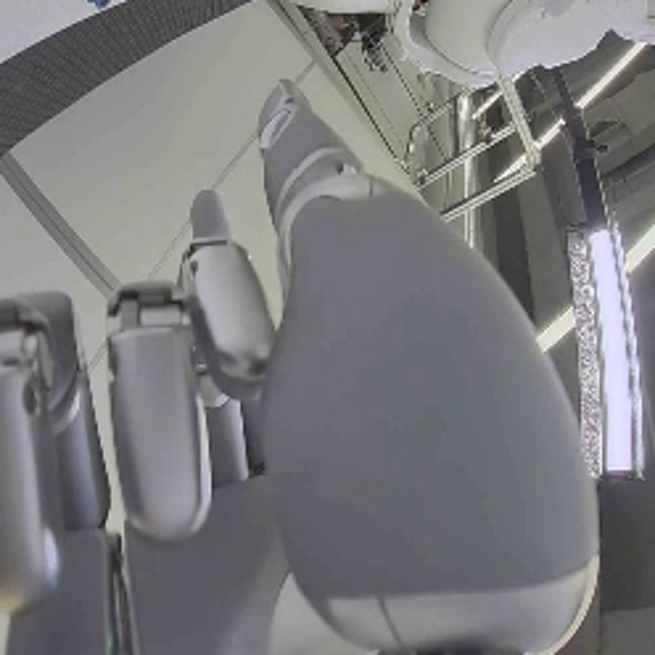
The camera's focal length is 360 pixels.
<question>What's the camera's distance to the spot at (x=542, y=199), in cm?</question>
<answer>276.7 cm.</answer>
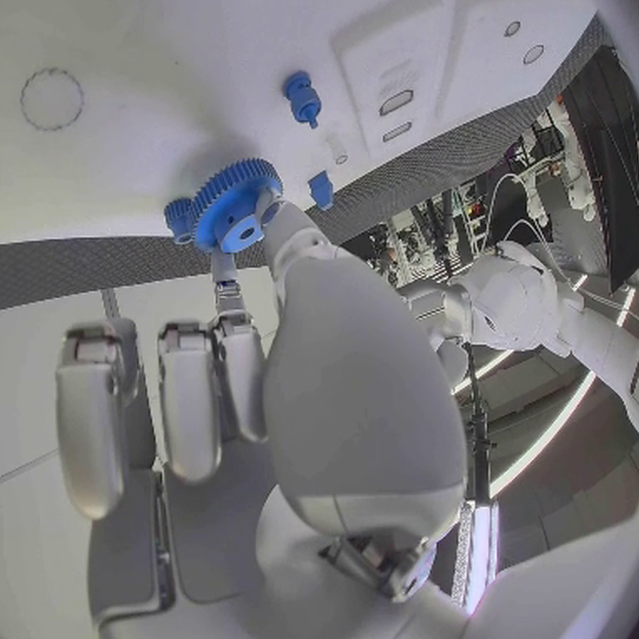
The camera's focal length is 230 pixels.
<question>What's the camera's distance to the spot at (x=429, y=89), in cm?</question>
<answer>11.6 cm.</answer>
